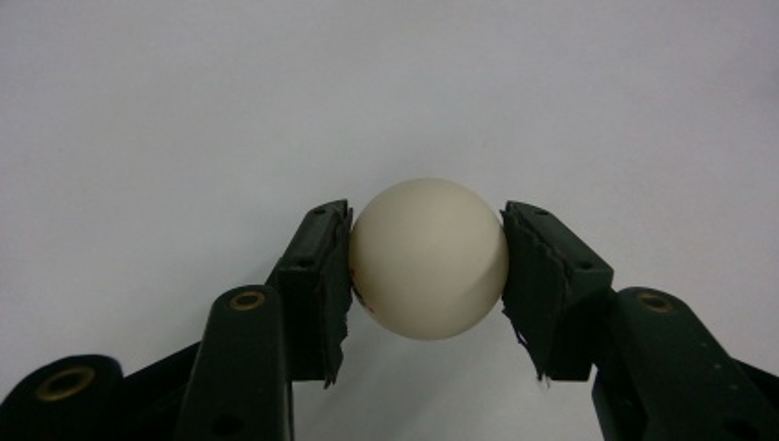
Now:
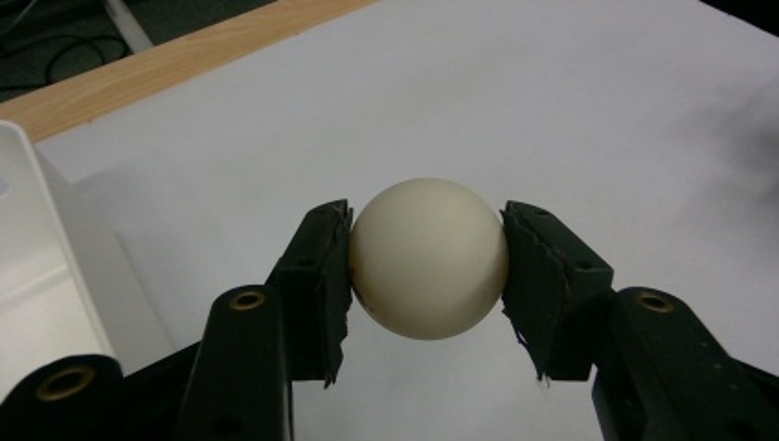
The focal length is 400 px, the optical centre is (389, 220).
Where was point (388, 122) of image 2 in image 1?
[318, 67]
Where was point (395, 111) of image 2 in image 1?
[330, 49]
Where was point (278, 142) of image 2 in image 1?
[135, 106]
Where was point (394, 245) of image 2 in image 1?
moved
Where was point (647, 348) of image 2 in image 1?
on the gripper
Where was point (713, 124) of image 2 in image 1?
out of view
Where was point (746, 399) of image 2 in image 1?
on the gripper
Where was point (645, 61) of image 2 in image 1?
out of view
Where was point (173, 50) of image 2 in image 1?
out of view
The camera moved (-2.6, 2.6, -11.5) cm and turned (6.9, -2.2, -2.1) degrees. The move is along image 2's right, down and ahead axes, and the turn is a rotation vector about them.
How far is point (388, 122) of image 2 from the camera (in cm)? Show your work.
In image 1: (318, 67)
Lens distortion: small
Without the rotation = (318, 67) rotated by (-6.9, 2.2, 2.1) degrees = (341, 119)
Shift in x = 341 - 388 = -47 px
Pixels from centre = 341 - 389 = -48 px
Depth = (focal length * move right - pixels from centre * move ahead) / shift = (400 * (-2.6) - (-48) * (-11.5)) / (-47) = (-1040 - 552) / (-47) = -1592 / (-47) = 33.9 cm
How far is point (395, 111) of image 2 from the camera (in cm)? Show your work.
In image 1: (330, 49)
Lens distortion: small
Without the rotation = (330, 49) rotated by (-6.9, 2.2, 2.1) degrees = (353, 102)
Shift in x = 353 - 395 = -42 px
Pixels from centre = 353 - 389 = -36 px
Depth = (focal length * move right - pixels from centre * move ahead) / shift = (400 * (-2.6) - (-36) * (-11.5)) / (-42) = (-1040 - 414) / (-42) = -1454 / (-42) = 34.6 cm
